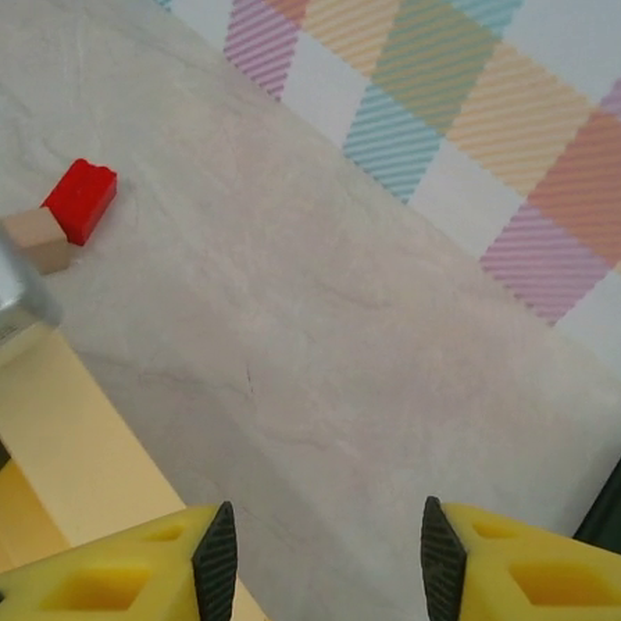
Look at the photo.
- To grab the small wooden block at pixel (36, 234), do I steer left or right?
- Left
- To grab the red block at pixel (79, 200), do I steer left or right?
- Left
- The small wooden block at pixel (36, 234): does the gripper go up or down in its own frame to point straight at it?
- Down
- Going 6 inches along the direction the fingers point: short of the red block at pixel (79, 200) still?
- Yes
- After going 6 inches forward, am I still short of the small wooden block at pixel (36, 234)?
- Yes
